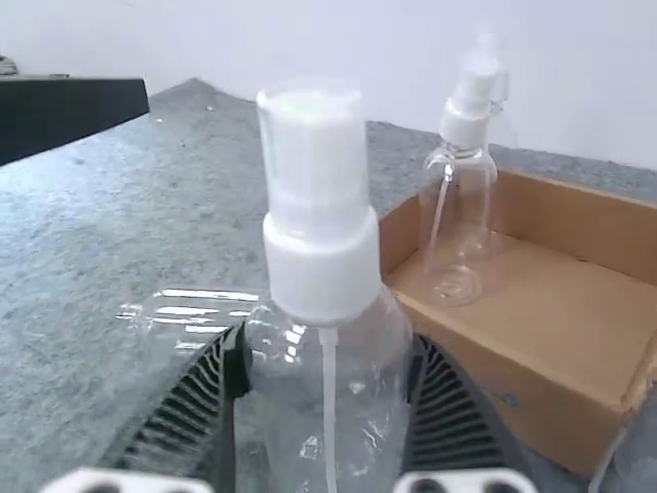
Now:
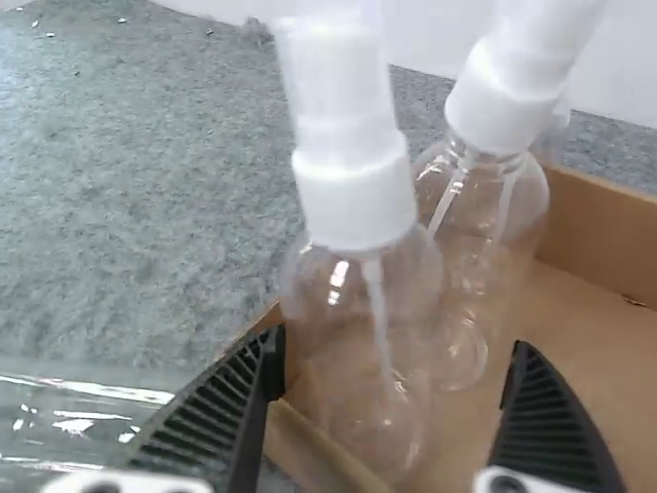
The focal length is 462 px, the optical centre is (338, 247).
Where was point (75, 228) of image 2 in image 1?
[201, 235]
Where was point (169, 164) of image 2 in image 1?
[253, 197]
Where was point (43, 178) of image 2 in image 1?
[173, 209]
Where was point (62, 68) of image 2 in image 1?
[171, 142]
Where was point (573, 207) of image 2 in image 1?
[527, 200]
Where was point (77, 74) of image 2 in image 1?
[183, 145]
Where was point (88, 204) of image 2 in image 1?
[206, 222]
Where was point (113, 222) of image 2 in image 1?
[224, 231]
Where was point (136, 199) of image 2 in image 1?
[236, 219]
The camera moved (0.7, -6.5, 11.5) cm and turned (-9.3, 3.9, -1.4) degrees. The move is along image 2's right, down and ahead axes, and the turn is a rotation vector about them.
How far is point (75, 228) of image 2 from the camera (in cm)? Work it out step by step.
In image 1: (201, 235)
Lens distortion: small
With the camera's turn undone = (201, 235) rotated by (9.3, -3.9, 1.4) degrees = (164, 154)
Disparity in x = 164 - 75 = 89 px
Pixels from centre = 164 - 338 = -174 px
Depth = (focal length * move right - pixels from centre * move ahead) / disparity = (462 * 0.7 - (-174) * 11.5) / 89 = (323.4 - (-2001)) / 89 = 2324.4 / 89 = 26.1 cm
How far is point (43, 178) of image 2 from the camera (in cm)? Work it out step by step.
In image 1: (173, 209)
Lens distortion: small
With the camera's turn undone = (173, 209) rotated by (9.3, -3.9, 1.4) degrees = (133, 125)
Disparity in x = 133 - 43 = 90 px
Pixels from centre = 133 - 338 = -205 px
Depth = (focal length * move right - pixels from centre * move ahead) / disparity = (462 * 0.7 - (-205) * 11.5) / 90 = (323.4 - (-2357.5)) / 90 = 2680.9 / 90 = 29.8 cm
